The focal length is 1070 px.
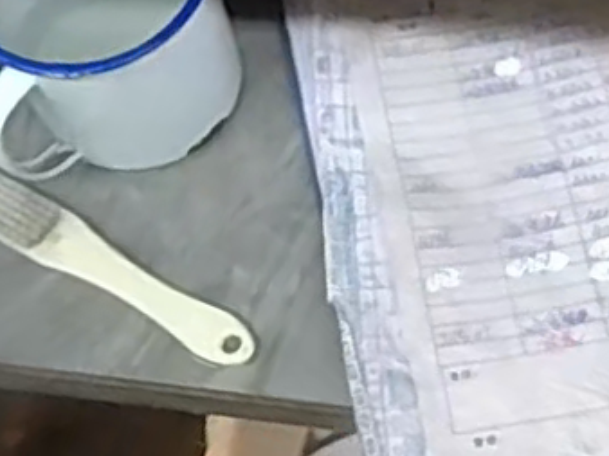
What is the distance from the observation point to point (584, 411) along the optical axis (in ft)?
1.415

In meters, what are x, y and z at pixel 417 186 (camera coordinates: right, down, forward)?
(0.051, -0.019, 0.483)

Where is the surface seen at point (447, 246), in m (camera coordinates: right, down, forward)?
(0.063, 0.008, 0.468)

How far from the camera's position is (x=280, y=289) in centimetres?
48.6

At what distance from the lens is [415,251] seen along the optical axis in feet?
1.534

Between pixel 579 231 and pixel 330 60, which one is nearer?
pixel 579 231

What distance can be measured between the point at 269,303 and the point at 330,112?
0.095 m

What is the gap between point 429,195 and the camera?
48.1 cm

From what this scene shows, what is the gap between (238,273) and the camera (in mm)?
492

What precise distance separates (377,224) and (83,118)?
147mm

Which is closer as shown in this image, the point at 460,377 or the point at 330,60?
the point at 460,377

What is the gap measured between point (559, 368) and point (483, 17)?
18.3 centimetres

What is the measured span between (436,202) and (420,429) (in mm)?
106

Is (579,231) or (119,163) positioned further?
(119,163)

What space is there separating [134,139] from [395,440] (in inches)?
7.64

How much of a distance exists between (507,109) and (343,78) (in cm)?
7.9

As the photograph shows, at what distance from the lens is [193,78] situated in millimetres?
510

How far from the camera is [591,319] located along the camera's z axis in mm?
448

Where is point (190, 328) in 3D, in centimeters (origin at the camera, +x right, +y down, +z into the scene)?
(-5.1, 4.5, 48.0)

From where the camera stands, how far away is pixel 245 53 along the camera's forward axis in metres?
0.537

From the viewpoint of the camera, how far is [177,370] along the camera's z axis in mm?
482
